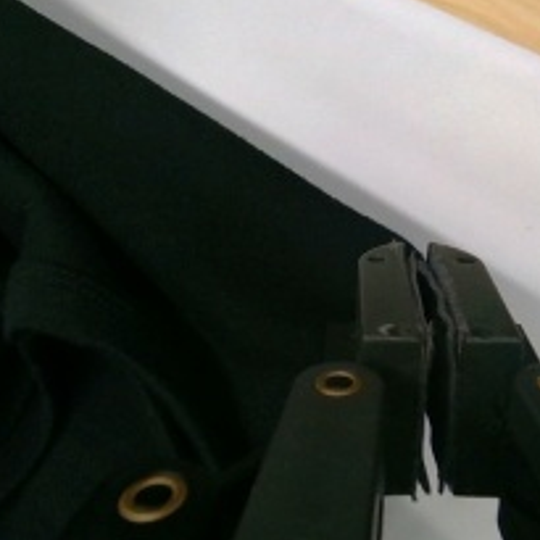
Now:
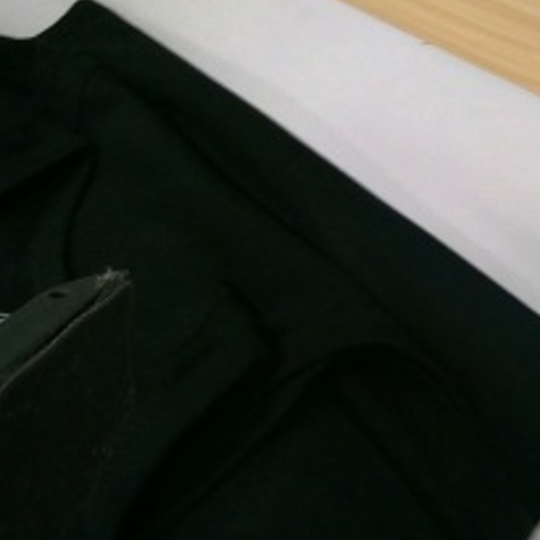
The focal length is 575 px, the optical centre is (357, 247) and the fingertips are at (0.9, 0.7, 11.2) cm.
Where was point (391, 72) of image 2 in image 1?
[317, 0]
